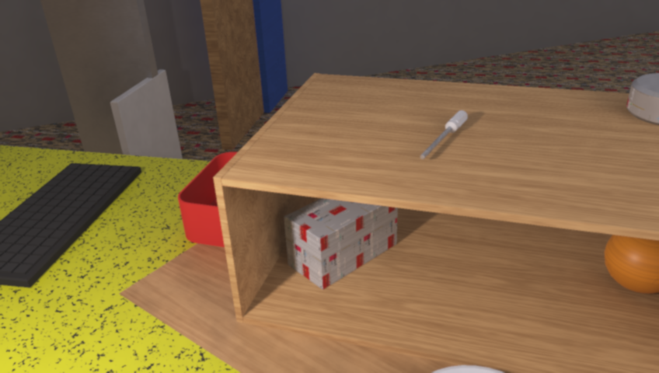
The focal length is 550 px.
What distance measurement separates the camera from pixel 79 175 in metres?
0.905

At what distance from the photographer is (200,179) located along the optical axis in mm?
794

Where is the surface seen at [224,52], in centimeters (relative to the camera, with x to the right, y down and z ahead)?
(-49.8, -63.9, 260.9)

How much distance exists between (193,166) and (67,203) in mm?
212

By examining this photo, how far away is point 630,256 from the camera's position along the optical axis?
0.594m

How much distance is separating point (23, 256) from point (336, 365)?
442 mm

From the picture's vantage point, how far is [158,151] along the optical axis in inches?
92.23

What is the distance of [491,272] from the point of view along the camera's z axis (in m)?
0.665

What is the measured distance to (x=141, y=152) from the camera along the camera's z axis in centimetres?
221.8

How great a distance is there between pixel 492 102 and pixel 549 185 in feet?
0.664

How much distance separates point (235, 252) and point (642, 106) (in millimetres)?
467

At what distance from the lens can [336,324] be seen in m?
0.598

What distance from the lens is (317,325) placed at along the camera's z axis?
598 millimetres

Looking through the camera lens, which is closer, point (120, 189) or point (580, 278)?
point (580, 278)

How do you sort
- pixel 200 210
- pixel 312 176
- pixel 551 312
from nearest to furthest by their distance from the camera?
pixel 312 176 < pixel 551 312 < pixel 200 210

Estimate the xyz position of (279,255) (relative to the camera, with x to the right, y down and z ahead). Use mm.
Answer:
(-65, 89, 706)

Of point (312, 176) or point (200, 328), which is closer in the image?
point (312, 176)
